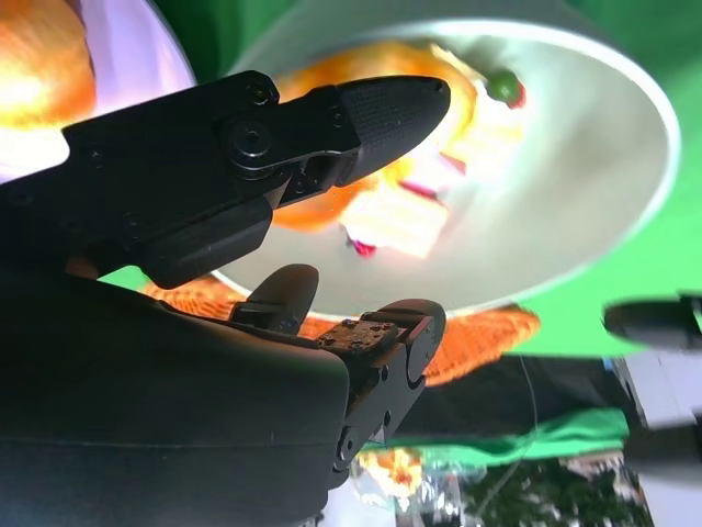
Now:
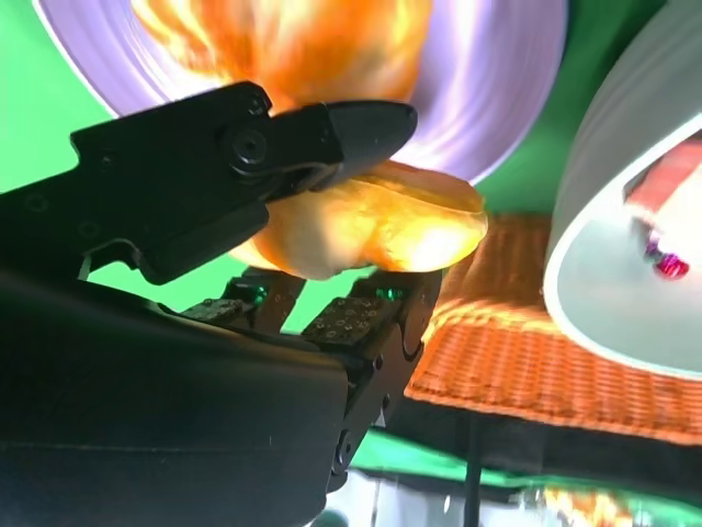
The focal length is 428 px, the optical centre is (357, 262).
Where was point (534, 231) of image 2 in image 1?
hidden
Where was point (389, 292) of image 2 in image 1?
moved
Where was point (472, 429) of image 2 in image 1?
hidden
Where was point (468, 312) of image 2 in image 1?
[186, 288]
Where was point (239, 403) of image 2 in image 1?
on the gripper
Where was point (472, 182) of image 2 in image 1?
hidden
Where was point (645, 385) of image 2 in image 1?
hidden
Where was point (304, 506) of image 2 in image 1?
on the gripper
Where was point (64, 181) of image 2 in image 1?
on the gripper
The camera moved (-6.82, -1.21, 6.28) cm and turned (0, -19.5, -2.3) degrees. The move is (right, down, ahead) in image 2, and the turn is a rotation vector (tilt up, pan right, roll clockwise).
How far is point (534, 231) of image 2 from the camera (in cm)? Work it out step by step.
Same point in image 1: hidden, so can't triangulate
Depth by eye ~ 24.6 cm
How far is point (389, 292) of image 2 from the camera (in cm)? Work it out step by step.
Same point in image 1: it moved, so can't triangulate
Depth by eye ~ 12.4 cm
